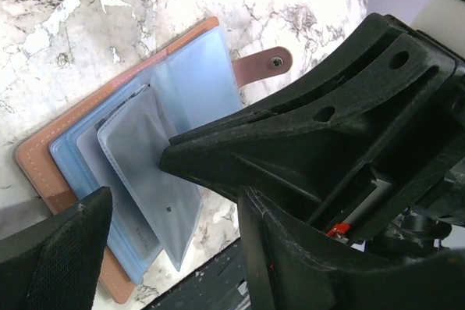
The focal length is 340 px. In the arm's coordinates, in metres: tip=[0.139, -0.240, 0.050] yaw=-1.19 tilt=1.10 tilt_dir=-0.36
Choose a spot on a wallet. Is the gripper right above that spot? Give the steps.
Wallet: pixel (257, 67)
Going straight down, the gripper lands at: (139, 184)
Offset right in the picture ≈ 0.123 m
Offset up in the picture ≈ 0.063 m
Picture right, in the arm's axes = (cos(yaw), sin(yaw)) = (cos(-1.19), sin(-1.19)) = (0.372, -0.928)
Picture up, in the arm's axes = (-sin(yaw), cos(yaw)) = (0.928, 0.372)
Move = offset right · picture right + offset up · picture up = 0.123 · (0.372, -0.928) + 0.063 · (0.928, 0.372) = (0.104, -0.091) m
New position = tip + move = (0.139, -0.240) + (0.104, -0.091) = (0.243, -0.331) m
Distance to move = √(0.104² + (-0.091)²) = 0.138 m
Lined up (within 0.02 m)? 0.138 ≥ 0.02, so no
